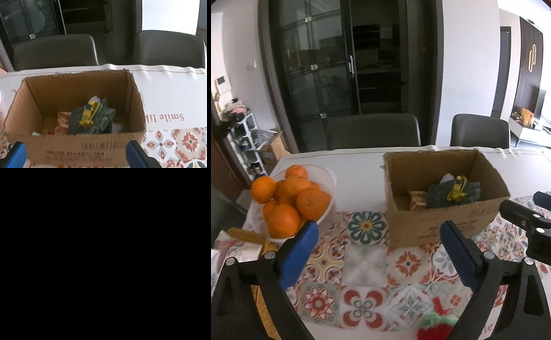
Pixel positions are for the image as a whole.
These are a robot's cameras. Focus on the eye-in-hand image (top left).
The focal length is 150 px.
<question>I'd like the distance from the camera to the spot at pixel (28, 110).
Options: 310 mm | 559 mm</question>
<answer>310 mm</answer>
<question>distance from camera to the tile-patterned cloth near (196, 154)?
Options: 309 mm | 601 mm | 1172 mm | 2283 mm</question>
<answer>309 mm</answer>
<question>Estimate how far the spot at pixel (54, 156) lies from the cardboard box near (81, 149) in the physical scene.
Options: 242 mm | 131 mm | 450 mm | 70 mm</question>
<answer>70 mm</answer>
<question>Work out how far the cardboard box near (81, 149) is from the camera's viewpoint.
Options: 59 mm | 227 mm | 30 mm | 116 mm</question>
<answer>227 mm</answer>
